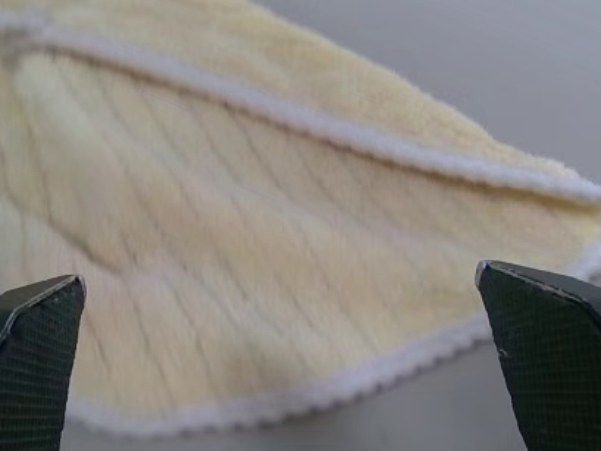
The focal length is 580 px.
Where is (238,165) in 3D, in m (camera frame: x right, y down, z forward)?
(-0.023, -0.022, 0.211)

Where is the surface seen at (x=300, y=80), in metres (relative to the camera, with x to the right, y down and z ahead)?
(-0.001, -0.058, 0.238)

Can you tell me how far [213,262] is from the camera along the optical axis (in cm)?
18.5

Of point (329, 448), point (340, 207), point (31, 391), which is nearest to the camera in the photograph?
point (31, 391)

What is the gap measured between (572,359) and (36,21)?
0.758 ft

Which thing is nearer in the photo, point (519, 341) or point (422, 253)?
point (519, 341)

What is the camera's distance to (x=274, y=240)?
19.3cm

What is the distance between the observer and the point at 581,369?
0.251ft

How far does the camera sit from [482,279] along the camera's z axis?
107 millimetres

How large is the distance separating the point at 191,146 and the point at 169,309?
68mm

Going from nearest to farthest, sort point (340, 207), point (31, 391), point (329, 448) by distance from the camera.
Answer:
1. point (31, 391)
2. point (329, 448)
3. point (340, 207)

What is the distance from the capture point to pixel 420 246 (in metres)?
0.199

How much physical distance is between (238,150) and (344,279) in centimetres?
6.5

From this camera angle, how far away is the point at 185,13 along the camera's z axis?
0.245 metres

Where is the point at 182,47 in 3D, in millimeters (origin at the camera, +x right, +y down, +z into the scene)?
(-48, -72, 236)

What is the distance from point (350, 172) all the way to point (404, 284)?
1.91 inches

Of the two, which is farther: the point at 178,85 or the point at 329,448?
the point at 178,85

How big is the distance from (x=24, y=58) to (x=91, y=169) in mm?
61

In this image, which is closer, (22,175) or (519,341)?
(519,341)

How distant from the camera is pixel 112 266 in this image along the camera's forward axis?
18.0 cm

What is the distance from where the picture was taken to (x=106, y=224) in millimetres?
189

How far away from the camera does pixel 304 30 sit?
0.845 ft

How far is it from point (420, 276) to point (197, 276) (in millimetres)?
71
